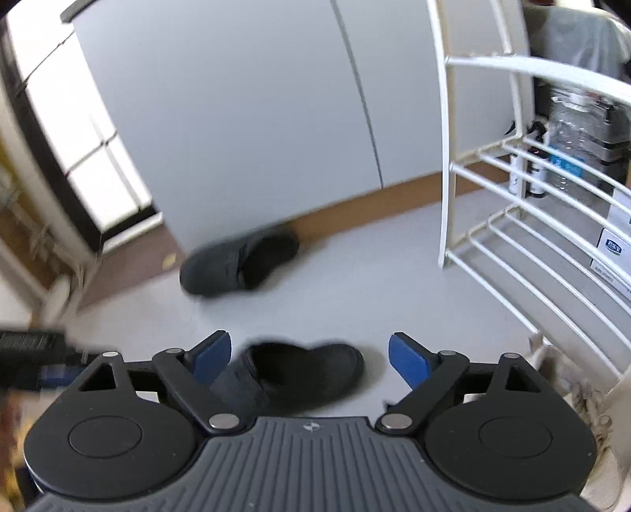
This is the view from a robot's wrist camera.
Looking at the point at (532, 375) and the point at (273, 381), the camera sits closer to the point at (532, 375).
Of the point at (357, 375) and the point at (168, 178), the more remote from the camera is the point at (168, 178).
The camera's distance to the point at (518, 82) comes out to 34.9 centimetres.
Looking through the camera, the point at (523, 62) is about 20.1 centimetres away.
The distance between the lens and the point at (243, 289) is 62.4 centimetres.
